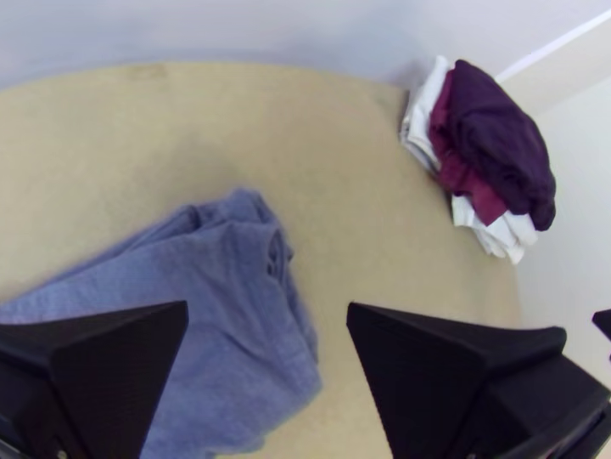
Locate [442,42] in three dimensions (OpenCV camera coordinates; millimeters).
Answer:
(291, -374, 457)

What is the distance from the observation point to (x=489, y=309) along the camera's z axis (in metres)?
0.416

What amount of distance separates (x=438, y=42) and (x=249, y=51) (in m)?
0.385

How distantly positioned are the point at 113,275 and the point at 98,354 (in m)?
0.133

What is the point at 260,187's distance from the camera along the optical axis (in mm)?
249

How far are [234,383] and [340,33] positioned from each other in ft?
1.527

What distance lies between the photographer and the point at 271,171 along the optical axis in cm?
25.9

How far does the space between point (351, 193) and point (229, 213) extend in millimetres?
152

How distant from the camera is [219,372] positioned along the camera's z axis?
16.7 cm

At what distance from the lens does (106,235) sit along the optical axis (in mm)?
173

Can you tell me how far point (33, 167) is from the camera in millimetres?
149

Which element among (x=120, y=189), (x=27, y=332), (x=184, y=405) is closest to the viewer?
(x=27, y=332)

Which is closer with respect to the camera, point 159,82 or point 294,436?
point 294,436

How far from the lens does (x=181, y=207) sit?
0.207 m

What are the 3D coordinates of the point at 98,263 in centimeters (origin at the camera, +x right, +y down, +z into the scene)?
(-13.9, 2.3, 16.0)

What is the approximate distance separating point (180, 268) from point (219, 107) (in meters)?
0.159

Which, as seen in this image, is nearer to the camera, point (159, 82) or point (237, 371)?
point (237, 371)

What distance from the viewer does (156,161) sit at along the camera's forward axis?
207mm

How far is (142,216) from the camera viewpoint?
192mm

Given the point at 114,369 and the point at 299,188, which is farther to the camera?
the point at 299,188

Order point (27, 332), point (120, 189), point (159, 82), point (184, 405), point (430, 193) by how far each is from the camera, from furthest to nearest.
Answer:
point (430, 193), point (159, 82), point (120, 189), point (184, 405), point (27, 332)

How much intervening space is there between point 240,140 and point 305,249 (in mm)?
114

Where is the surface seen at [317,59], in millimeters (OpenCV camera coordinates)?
(28, -279, 424)
